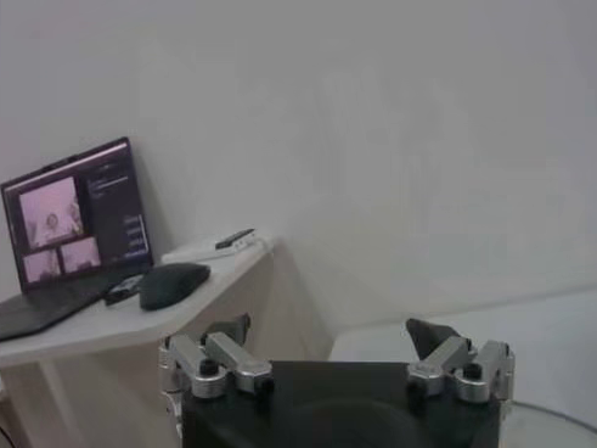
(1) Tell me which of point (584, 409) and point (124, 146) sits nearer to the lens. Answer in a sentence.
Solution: The nearer one is point (584, 409).
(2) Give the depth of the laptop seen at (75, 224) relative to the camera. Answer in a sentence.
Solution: The camera is 83.0 centimeters from the laptop seen at (75, 224).
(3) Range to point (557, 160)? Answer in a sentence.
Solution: That's 57.3 centimeters.
